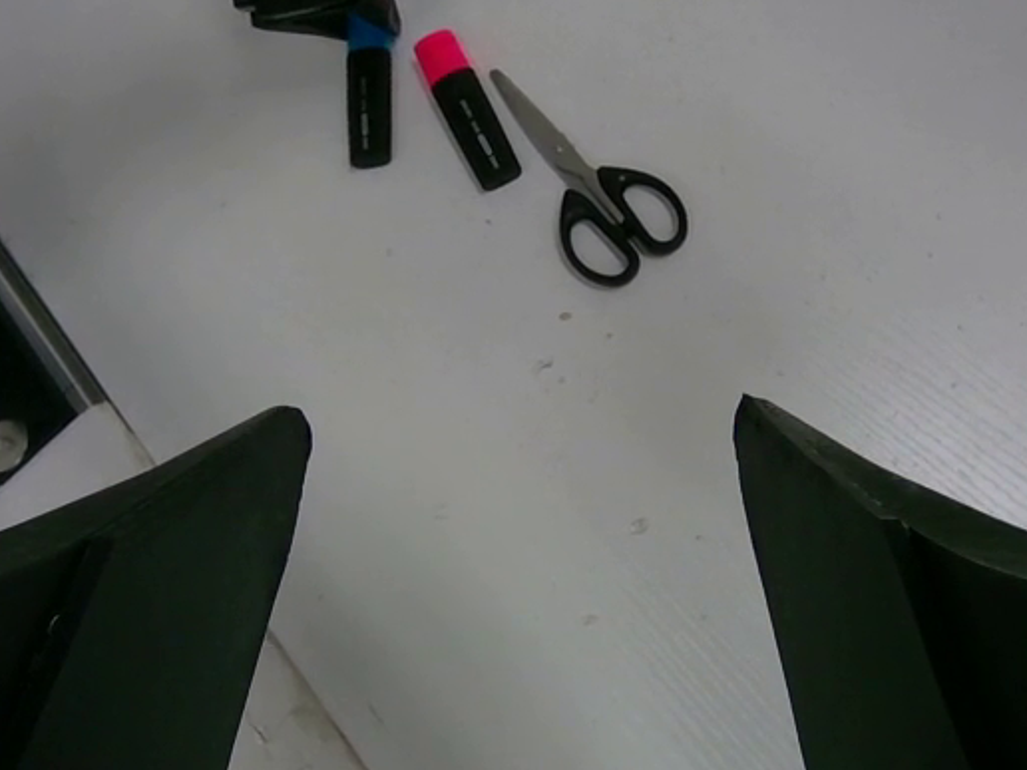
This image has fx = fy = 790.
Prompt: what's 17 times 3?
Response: 51

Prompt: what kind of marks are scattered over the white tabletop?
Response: small dark specks and smudges

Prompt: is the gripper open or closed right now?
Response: open

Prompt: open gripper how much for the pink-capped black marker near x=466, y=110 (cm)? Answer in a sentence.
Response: The pink-capped black marker near x=466, y=110 is approximately 2.6 cm in width.

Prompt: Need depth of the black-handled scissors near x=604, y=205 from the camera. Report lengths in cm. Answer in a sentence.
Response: The depth at the black-handled scissors near x=604, y=205 is 40.7 cm.

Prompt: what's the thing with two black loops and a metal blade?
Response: a pair of scissors

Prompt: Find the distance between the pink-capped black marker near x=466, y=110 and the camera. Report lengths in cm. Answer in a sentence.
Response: Looking through the camera, the pink-capped black marker near x=466, y=110 is about 43.1 cm away.

